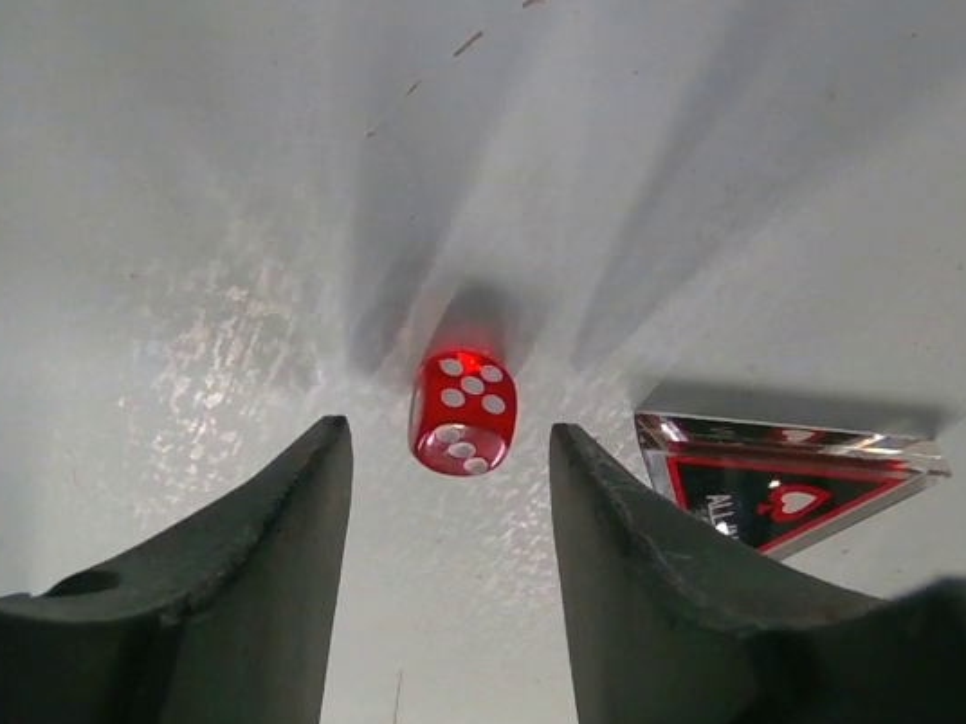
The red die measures 1.9 cm across.
